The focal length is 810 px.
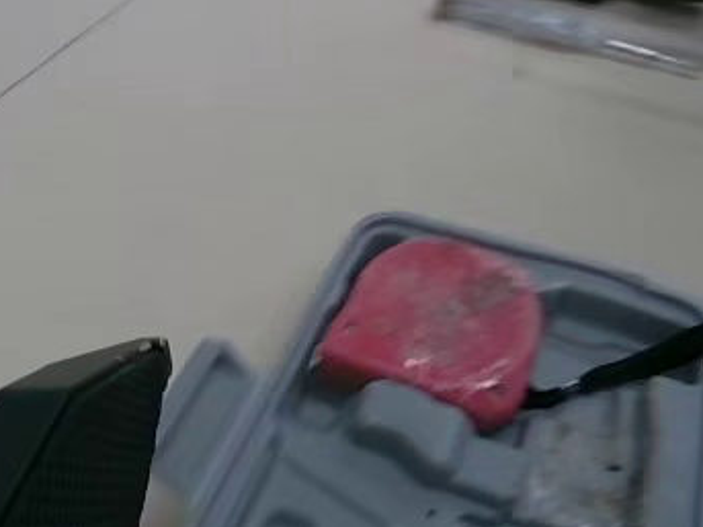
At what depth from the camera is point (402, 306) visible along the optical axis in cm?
24.2

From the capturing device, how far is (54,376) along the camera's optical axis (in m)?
0.082

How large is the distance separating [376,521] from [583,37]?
0.285 meters

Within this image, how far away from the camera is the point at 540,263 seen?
259 millimetres

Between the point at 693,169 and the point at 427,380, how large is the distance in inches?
6.84

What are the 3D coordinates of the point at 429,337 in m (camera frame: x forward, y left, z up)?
(0.233, -0.022, -0.022)

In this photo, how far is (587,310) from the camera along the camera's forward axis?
25.0 centimetres

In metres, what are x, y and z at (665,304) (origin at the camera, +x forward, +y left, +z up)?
(0.243, -0.096, -0.013)

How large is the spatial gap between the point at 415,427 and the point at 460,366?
24mm

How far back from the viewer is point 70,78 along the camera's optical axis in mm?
375

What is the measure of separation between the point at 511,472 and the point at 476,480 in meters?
0.010

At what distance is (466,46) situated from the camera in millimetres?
393

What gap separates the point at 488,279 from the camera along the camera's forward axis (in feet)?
0.814

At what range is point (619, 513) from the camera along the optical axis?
0.664ft

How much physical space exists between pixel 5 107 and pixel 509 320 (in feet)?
0.815

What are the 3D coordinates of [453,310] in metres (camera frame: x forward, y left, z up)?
(0.240, -0.030, -0.015)

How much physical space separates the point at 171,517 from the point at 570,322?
0.435 feet

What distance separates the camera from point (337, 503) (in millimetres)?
205
